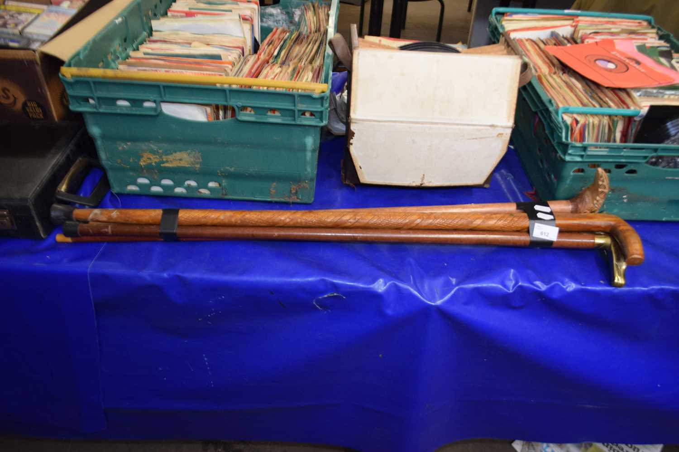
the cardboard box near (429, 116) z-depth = 888 millimeters
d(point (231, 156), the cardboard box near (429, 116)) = 320 millimeters
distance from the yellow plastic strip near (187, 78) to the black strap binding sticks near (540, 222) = 570 millimeters
